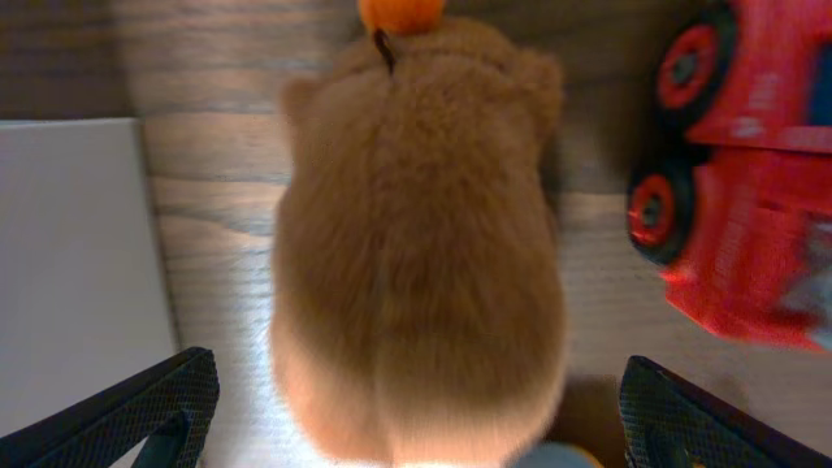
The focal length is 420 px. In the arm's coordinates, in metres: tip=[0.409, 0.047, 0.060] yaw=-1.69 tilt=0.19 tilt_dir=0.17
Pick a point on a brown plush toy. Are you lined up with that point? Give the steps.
Brown plush toy: pixel (420, 320)
Going straight down, the gripper lands at: (411, 387)
Gap right in the picture ≈ 0.002 m
Gap up in the picture ≈ 0.021 m
Picture right, in the arm's axes = (cos(yaw), sin(yaw)) = (cos(-1.69), sin(-1.69)) = (-0.119, -0.993)
Picture up, in the arm's axes = (-sin(yaw), cos(yaw)) = (0.993, -0.119)
Move = gap right · picture right + gap up · picture up = 0.002 · (-0.119, -0.993) + 0.021 · (0.993, -0.119) = (0.021, -0.004) m
New position = tip + move = (0.409, 0.047) + (0.021, -0.004) = (0.430, 0.043) m
Length of the move = √(0.021² + (-0.004)²) = 0.021 m
Lined up (within 0.02 m)? 0.021 ≥ 0.02, so no
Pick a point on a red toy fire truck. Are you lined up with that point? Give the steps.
Red toy fire truck: pixel (729, 208)
Going straight down, the gripper lands at: (411, 387)
Gap right in the picture ≈ 0.079 m
Gap up in the picture ≈ 0.038 m
Picture right, in the arm's axes = (cos(yaw), sin(yaw)) = (cos(-1.69), sin(-1.69)) = (-0.119, -0.993)
Picture up, in the arm's axes = (-sin(yaw), cos(yaw)) = (0.993, -0.119)
Move = gap right · picture right + gap up · picture up = 0.079 · (-0.119, -0.993) + 0.038 · (0.993, -0.119) = (0.028, -0.083) m
New position = tip + move = (0.409, 0.047) + (0.028, -0.083) = (0.437, -0.036) m
Length of the move = √(0.028² + (-0.083)²) = 0.088 m
Lined up (within 0.02 m)? 0.088 ≥ 0.02, so no
